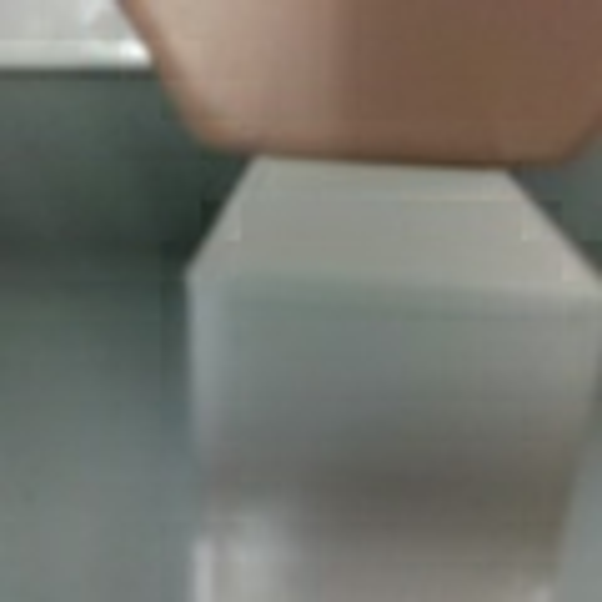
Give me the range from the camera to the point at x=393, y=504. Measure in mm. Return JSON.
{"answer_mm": 38}

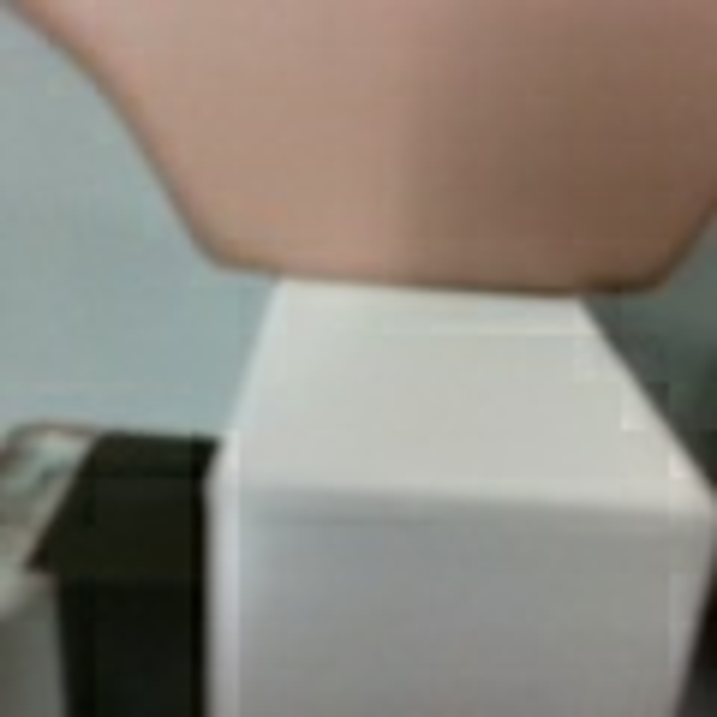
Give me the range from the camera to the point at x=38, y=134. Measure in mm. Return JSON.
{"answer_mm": 323}

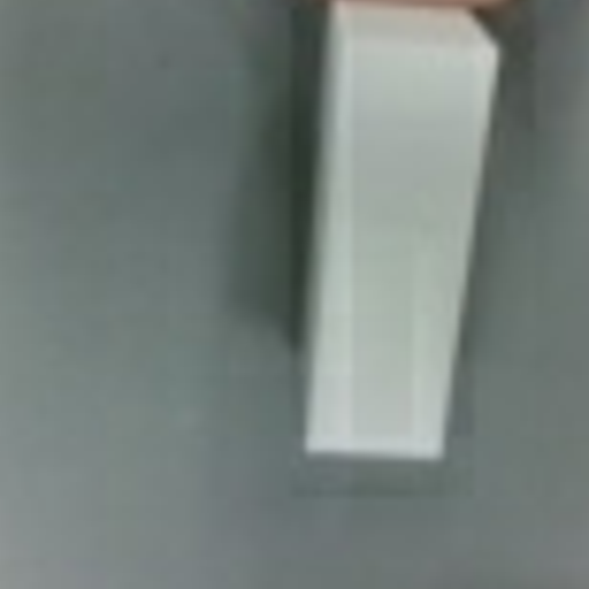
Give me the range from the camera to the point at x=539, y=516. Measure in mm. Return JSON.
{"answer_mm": 215}

